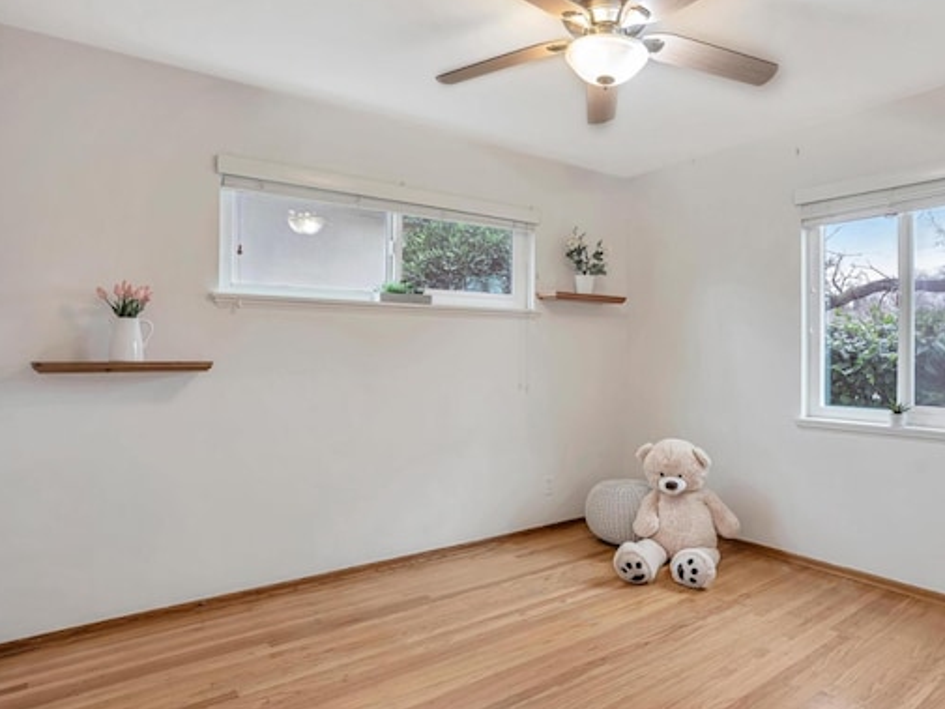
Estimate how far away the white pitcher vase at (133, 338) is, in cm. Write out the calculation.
Edges: (130, 317), (130, 361)
Real size ≈ 17.9 cm
Size in pixels = 361 - 317 = 44 px
Focal length ≈ 600 px
Depth = focal length × real size / size in pixels = 600 × 17.9 / 44 = 244.1 cm
